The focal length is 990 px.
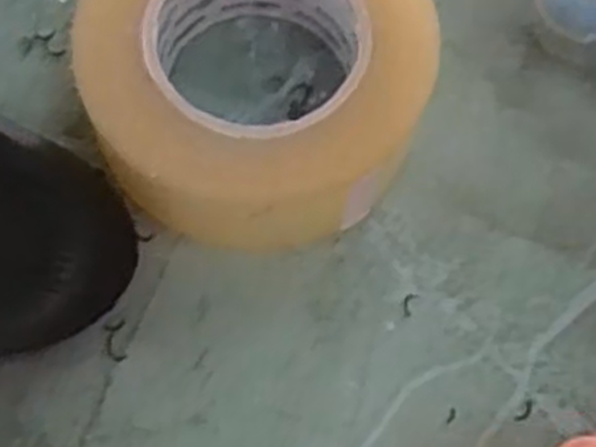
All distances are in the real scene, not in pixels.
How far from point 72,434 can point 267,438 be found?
6.9 cm

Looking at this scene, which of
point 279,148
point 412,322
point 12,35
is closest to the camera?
point 279,148

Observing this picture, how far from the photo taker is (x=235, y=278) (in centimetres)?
37.5

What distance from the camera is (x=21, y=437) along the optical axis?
35.2cm

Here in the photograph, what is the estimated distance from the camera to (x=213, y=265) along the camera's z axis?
1.235ft

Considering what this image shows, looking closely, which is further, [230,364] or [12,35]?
[12,35]

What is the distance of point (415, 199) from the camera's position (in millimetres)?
387

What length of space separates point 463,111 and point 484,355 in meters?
0.100

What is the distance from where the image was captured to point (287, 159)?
1.109 ft

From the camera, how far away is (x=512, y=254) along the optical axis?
38.2 centimetres

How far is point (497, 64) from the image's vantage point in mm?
414

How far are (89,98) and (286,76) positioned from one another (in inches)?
3.69

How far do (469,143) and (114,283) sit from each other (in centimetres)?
15.0

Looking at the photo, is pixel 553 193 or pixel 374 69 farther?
pixel 553 193

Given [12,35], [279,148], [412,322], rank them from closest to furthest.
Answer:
[279,148]
[412,322]
[12,35]

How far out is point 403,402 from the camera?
362 millimetres

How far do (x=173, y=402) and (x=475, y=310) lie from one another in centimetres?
11.7

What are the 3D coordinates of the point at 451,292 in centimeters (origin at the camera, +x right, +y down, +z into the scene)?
(5.8, 2.6, 37.9)

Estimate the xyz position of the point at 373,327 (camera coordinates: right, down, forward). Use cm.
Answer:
(2.8, 3.8, 37.1)

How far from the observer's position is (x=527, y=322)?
0.374 metres

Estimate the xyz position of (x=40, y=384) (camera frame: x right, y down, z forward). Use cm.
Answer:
(-9.3, 5.8, 35.8)

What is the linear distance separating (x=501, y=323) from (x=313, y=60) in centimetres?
13.3

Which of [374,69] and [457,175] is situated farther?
[457,175]
